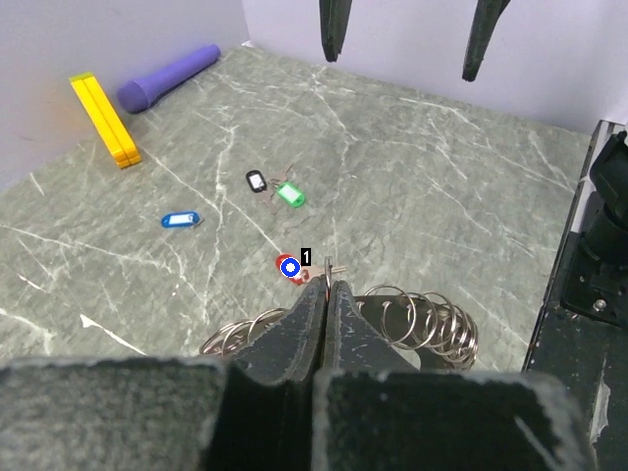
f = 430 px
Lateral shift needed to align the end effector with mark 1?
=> Left 0.064m.
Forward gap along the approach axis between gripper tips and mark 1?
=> About 0.203m.
